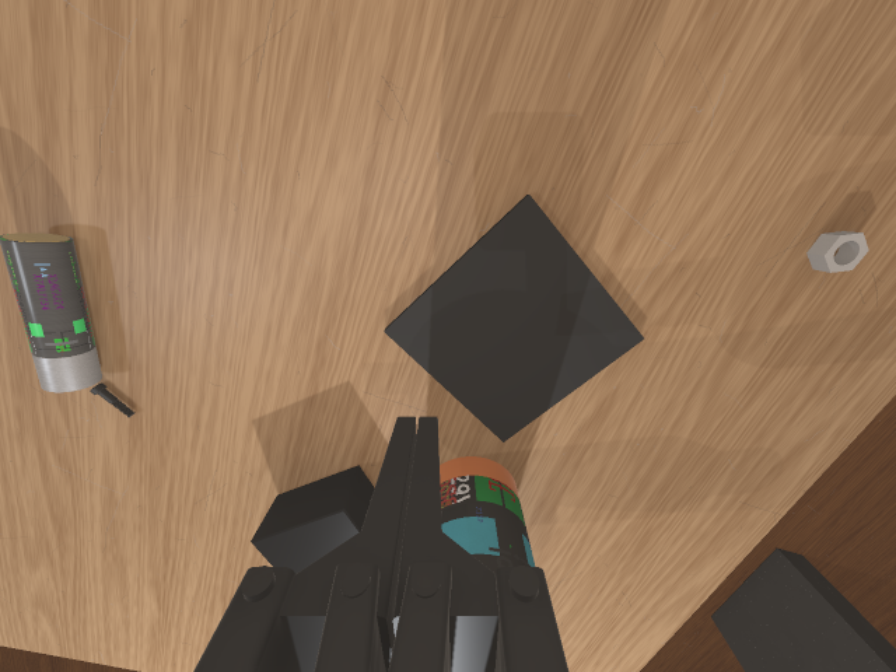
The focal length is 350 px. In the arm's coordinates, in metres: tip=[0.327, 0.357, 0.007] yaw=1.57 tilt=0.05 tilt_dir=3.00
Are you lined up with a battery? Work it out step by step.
Battery: pixel (52, 310)
Spot straight below the gripper: (431, 341)
Gap right in the image ≈ -0.162 m
Gap up in the image ≈ 0.022 m
Image right, in the arm's axes = (cos(yaw), sin(yaw)) = (cos(1.57), sin(1.57)) = (0.001, 1.000)
Image up, in the arm's axes = (-sin(yaw), cos(yaw)) = (-1.000, 0.001)
Move = gap right × image right + gap up × image up = -0.162 × (0.001, 1.000) + 0.022 × (-1.000, 0.001) = (-0.022, -0.162) m
Goal = tip + move = (0.327, 0.357) + (-0.022, -0.162) = (0.305, 0.195) m
Distance to move = √((-0.022)² + (-0.162)²) = 0.163 m
Lined up (within 0.02 m)? 0.163 ≥ 0.02, so no
